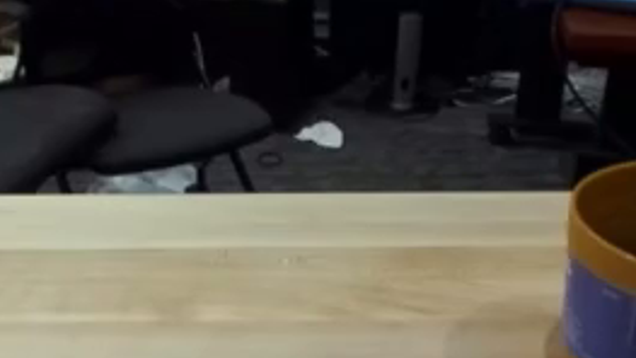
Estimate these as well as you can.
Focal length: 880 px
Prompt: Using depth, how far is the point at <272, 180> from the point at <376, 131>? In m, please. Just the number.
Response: 0.56

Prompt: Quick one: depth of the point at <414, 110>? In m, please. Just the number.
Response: 3.49

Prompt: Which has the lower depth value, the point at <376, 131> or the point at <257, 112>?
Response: point at <257, 112>

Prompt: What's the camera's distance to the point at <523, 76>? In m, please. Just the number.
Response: 3.24

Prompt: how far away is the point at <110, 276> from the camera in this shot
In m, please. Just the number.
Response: 0.57

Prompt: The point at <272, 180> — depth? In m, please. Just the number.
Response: 2.89

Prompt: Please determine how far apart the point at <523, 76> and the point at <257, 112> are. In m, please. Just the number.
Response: 1.42

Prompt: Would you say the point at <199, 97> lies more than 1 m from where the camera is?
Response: yep

